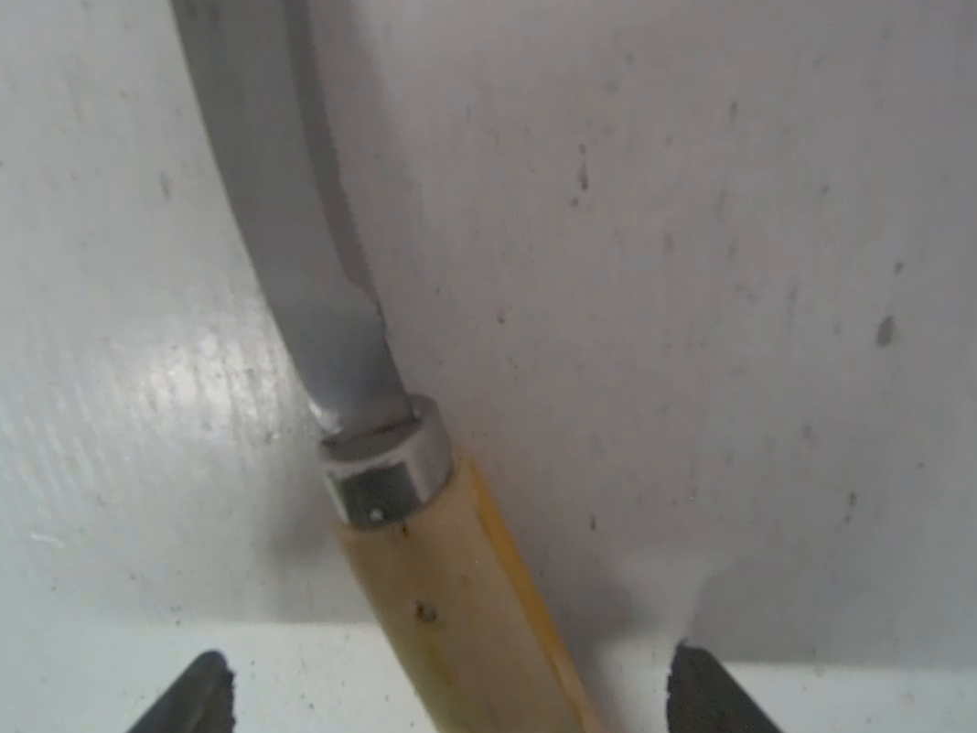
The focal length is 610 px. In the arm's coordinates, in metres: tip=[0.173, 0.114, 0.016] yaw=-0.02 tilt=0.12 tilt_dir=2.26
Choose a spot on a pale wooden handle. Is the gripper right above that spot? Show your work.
Pale wooden handle: pixel (454, 593)
Going straight down, the gripper lands at: (416, 676)
Gap right in the picture ~ 0.004 m
Gap up in the picture ~ 0.025 m
Picture right, in the arm's axes = (cos(yaw), sin(yaw)) = (cos(-0.02), sin(-0.02)) = (1.000, -0.020)
Picture up, in the arm's axes = (-sin(yaw), cos(yaw)) = (0.020, 1.000)
Move = gap right * picture right + gap up * picture up = 0.004 * (1.000, -0.020) + 0.025 * (0.020, 1.000) = (0.005, 0.025) m
Target = tip + move = (0.173, 0.114) + (0.005, 0.025) = (0.178, 0.139) m
Length of the move = sqrt(0.005**2 + 0.025**2) = 0.025 m
Lined up (within 0.02 m)? 0.025 >= 0.02, so no
